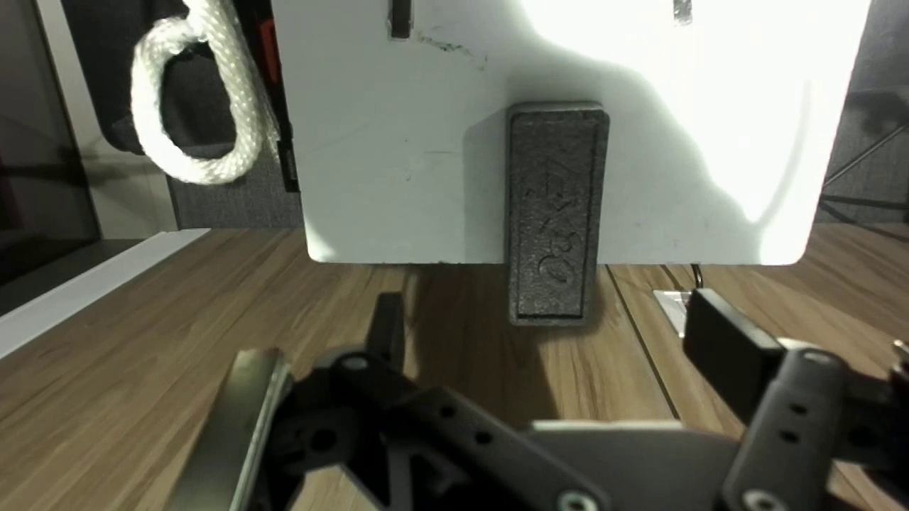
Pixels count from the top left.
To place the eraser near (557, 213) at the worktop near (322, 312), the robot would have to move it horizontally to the left in the image.
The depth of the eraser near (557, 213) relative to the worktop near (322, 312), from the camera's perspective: closer.
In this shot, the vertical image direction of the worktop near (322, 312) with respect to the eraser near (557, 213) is down.
